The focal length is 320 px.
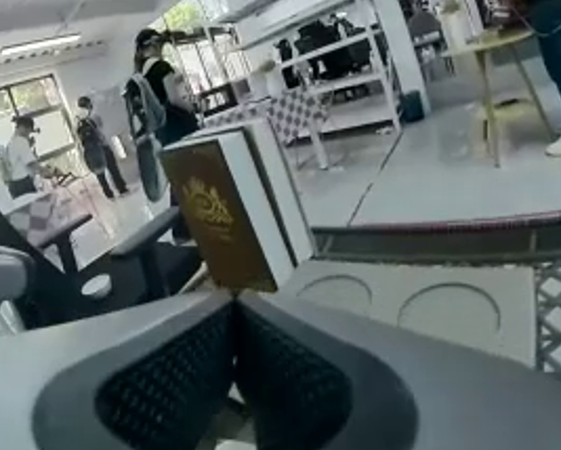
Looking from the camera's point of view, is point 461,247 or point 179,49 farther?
point 179,49

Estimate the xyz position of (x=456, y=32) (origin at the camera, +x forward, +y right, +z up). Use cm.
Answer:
(155.9, 110.5, 108.1)

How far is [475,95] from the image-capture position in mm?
2936

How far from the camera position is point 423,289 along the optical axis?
0.282 meters

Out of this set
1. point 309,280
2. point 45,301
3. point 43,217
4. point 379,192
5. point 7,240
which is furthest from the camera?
point 379,192

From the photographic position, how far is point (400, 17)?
8.920 feet

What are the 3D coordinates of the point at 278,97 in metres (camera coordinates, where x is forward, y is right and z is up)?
(2.187, -0.004, 0.923)

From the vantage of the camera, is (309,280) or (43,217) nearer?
(309,280)

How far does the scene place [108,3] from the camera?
3239 mm

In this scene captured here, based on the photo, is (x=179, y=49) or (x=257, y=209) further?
(x=179, y=49)

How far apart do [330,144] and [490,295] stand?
10.365ft

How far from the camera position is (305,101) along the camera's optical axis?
7.836ft

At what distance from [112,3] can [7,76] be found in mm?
2300

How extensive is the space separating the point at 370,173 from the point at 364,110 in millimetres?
1281

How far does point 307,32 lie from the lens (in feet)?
10.979

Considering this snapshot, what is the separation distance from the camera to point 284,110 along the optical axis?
7.381 feet

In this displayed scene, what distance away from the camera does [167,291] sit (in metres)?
0.889

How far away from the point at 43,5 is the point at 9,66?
6.048 ft

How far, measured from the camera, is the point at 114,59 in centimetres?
442.5

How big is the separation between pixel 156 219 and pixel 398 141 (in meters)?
2.404

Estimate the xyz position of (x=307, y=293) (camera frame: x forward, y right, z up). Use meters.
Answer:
(0.337, 0.028, -0.071)

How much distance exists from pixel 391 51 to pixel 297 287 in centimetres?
336.5

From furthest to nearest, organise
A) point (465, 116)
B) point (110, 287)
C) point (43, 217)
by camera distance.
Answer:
point (465, 116) → point (43, 217) → point (110, 287)
